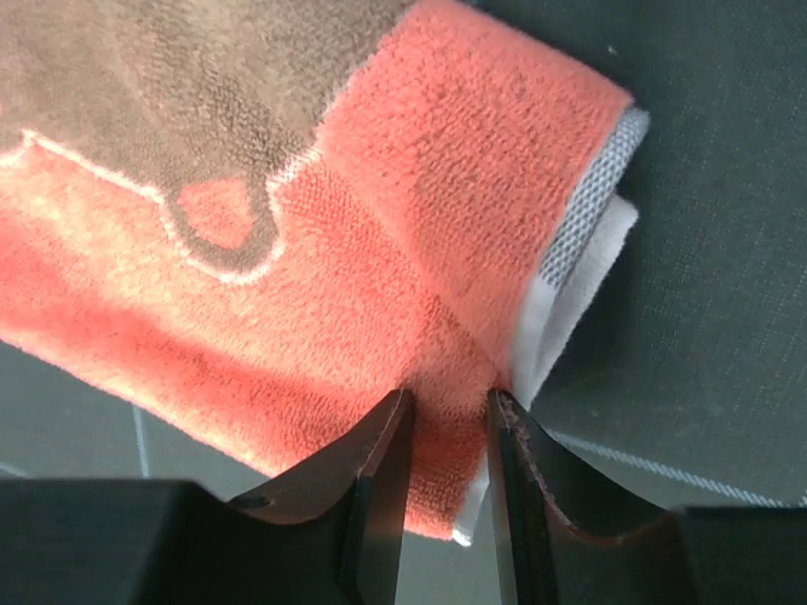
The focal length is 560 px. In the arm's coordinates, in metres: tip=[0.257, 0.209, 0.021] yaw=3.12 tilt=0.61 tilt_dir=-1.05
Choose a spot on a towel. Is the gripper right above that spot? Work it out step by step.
Towel: pixel (283, 210)
Where the gripper would land: (448, 409)
Error right in the image ≈ -0.039 m
Error up in the image ≈ 0.051 m
Image right, in the arm's axes = (cos(yaw), sin(yaw)) = (cos(3.12), sin(3.12)) = (-1.000, 0.022)
Image up, in the arm's axes = (-sin(yaw), cos(yaw)) = (-0.022, -1.000)
Move = error right × image right + error up × image up = -0.039 × (-1.000, 0.022) + 0.051 × (-0.022, -1.000) = (0.038, -0.052) m
Target = tip + move = (0.257, 0.209) + (0.038, -0.052) = (0.295, 0.157) m
Distance to move = √(0.038² + (-0.052)²) = 0.064 m
Lined up (within 0.02 m)? 0.064 ≥ 0.02, so no
